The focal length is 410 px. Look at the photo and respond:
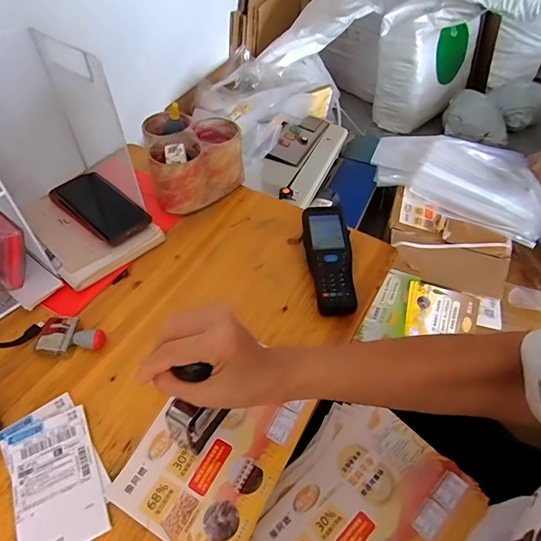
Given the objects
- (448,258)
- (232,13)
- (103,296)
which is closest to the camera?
(103,296)

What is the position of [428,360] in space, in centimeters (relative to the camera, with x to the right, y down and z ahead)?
(14.1, 8.0, 36.2)

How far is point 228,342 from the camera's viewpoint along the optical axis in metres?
0.305

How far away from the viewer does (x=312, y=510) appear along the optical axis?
42.9 centimetres

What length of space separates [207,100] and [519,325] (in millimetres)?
1139

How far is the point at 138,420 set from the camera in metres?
0.445

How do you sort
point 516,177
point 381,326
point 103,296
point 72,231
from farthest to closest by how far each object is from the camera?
1. point 516,177
2. point 381,326
3. point 72,231
4. point 103,296

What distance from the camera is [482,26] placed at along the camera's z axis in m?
1.486

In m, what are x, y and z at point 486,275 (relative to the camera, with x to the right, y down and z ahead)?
(0.495, 0.011, 0.931)

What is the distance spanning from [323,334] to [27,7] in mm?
2025

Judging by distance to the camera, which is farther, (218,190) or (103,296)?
(218,190)

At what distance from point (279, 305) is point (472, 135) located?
137.4cm

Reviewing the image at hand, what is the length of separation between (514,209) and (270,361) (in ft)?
3.199

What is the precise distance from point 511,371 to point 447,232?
72.4 centimetres

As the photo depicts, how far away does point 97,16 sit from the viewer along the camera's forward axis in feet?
5.423

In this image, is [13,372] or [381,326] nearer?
[13,372]

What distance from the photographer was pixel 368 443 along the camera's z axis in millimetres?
473

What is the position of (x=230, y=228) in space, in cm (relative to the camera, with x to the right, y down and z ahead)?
(-6.3, -6.5, 63.9)

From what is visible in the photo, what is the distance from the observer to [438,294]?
2.868 feet

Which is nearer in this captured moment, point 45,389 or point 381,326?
point 45,389

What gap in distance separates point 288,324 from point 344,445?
156 mm

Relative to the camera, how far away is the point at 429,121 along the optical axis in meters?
1.738

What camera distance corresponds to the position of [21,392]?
46.0 cm
